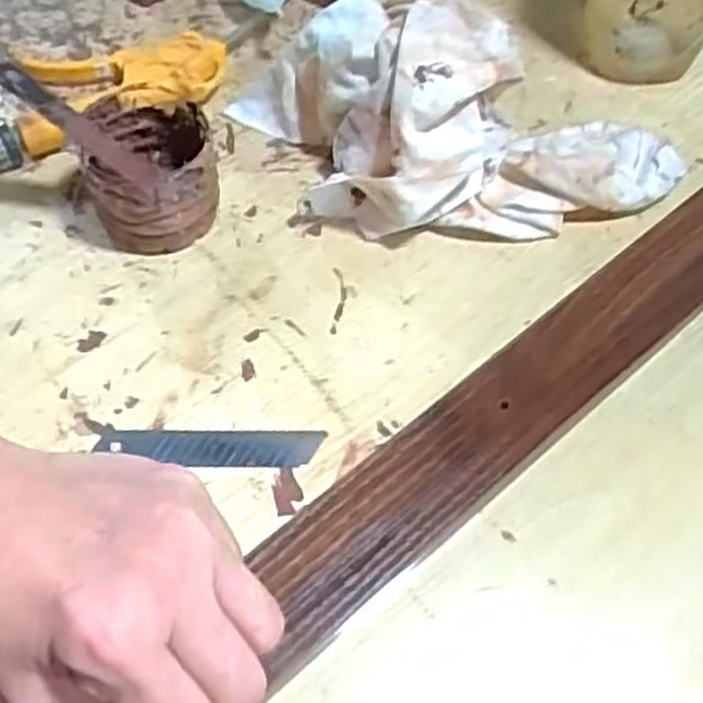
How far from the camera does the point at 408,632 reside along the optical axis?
32.5 cm

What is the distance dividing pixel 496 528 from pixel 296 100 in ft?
0.818

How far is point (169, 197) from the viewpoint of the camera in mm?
393

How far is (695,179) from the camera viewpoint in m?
0.466

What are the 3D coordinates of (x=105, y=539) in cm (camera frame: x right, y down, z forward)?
(-7.2, 5.5, 24.6)

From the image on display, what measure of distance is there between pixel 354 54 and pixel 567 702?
0.992 ft

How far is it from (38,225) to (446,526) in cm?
25.9

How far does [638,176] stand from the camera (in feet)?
1.515

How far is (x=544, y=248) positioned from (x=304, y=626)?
228mm

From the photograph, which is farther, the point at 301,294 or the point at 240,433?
the point at 301,294

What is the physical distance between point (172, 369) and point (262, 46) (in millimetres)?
226

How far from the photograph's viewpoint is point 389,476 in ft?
1.131

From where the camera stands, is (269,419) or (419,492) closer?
(419,492)

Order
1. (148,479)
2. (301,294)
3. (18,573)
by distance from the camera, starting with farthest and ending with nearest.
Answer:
1. (301,294)
2. (148,479)
3. (18,573)

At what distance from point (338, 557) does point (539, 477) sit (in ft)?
0.313

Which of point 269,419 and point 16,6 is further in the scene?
point 16,6

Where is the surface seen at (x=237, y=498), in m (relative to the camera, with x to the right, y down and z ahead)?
(-0.048, 0.062, 0.354)

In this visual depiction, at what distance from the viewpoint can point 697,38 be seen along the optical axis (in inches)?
19.13

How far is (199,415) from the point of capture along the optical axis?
1.231 feet

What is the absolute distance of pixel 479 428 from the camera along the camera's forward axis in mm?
358

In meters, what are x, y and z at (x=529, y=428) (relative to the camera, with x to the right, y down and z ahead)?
(0.075, 0.033, 0.360)

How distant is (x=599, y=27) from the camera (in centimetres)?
49.5

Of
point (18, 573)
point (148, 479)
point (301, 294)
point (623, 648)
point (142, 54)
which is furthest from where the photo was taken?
point (142, 54)
